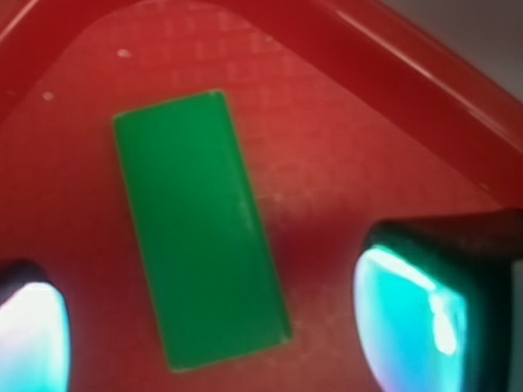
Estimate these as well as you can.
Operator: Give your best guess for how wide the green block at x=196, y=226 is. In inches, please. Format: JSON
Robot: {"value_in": 1.1}
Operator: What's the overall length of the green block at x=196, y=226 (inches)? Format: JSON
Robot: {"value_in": 2.3}
